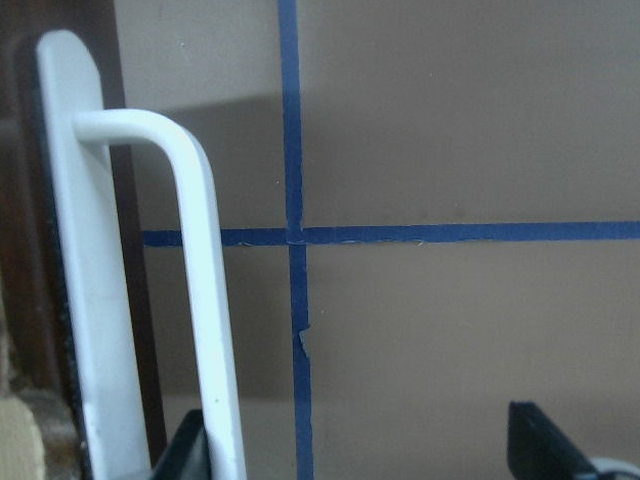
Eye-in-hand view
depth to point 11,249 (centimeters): 13.8
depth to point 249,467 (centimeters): 28.5
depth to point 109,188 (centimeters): 15.3
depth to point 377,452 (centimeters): 27.6
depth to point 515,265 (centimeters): 25.9
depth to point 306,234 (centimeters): 27.0
